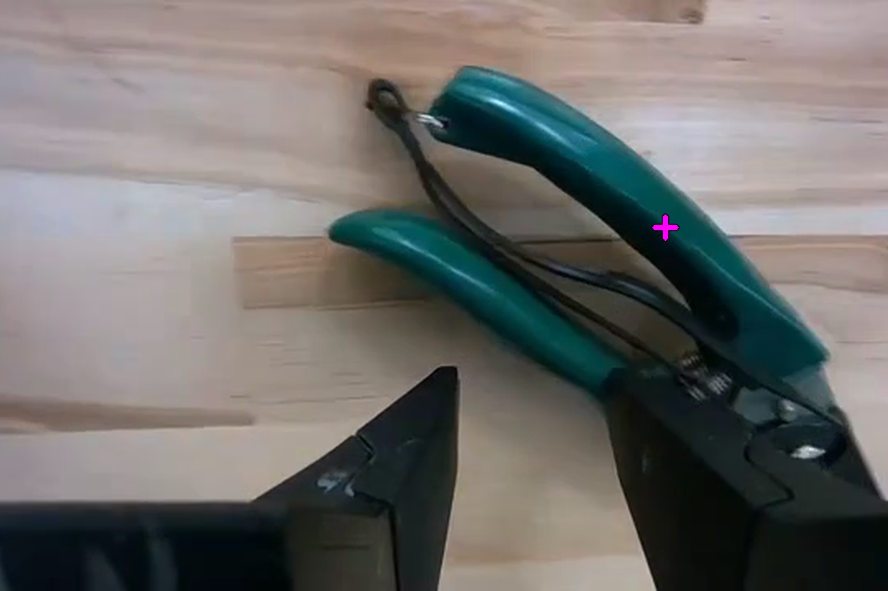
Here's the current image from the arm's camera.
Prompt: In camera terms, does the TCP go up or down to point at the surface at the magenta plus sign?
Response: up

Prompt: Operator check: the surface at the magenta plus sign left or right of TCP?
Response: right

